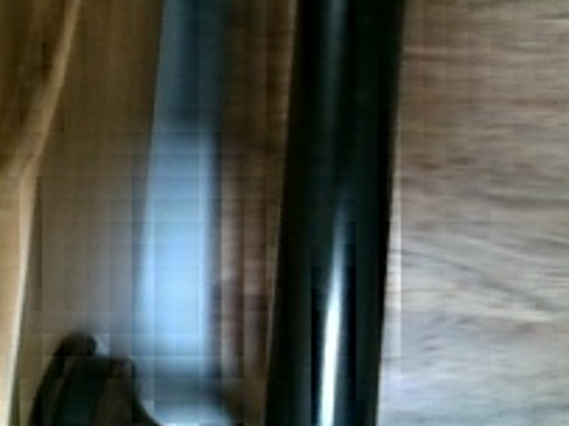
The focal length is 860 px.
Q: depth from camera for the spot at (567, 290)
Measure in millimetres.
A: It's about 230 mm away.
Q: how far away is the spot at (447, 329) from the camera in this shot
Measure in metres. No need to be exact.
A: Close to 0.23 m.
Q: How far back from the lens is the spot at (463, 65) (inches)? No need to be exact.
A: Depth: 9 in.
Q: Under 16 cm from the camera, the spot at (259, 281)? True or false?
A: false
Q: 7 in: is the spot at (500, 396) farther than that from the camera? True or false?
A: true
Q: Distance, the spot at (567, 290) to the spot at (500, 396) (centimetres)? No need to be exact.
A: Straight line: 3 cm.
